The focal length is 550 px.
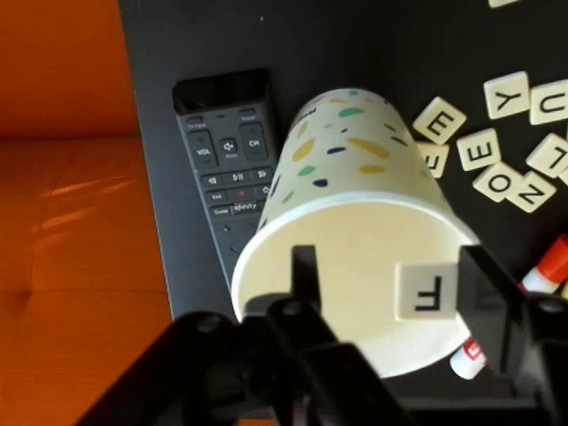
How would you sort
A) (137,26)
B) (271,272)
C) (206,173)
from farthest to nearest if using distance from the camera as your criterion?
(206,173) → (137,26) → (271,272)

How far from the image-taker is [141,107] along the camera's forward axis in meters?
0.276

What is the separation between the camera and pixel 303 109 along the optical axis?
0.261 meters

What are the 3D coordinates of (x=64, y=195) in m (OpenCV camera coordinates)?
(-0.281, -0.022, 0.712)

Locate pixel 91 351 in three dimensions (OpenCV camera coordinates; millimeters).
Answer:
(-211, 153, 612)

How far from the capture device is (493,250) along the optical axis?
31.8 cm

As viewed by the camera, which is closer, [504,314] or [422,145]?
[504,314]

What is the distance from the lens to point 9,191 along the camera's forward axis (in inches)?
28.57

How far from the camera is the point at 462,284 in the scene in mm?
169

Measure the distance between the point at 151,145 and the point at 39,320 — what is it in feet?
1.415

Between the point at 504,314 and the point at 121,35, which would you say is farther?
the point at 121,35

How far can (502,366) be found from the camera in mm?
139

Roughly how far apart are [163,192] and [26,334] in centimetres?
41.7

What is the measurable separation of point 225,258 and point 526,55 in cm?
17.8

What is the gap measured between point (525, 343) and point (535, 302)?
0.011 m

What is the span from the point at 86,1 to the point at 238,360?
2.202 ft

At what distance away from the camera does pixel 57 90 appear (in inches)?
29.66

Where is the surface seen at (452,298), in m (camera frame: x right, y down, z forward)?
(0.057, 0.029, 0.186)

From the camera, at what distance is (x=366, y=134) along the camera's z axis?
8.38 inches

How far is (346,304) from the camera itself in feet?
0.736

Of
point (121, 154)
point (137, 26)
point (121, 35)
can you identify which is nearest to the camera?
point (137, 26)

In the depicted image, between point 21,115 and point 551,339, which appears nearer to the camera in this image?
point 551,339

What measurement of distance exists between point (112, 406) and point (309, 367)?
0.034 meters
